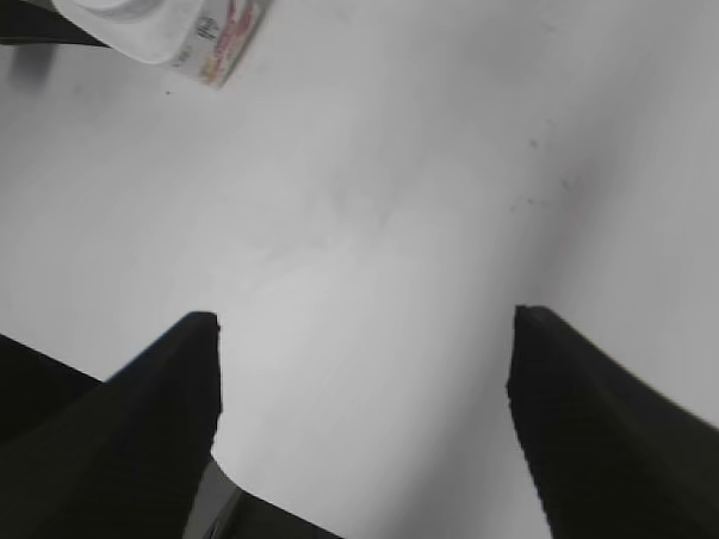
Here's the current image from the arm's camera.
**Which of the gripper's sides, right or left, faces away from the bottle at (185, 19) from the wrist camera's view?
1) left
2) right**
2)

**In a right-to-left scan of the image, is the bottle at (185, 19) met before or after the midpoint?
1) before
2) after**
2)

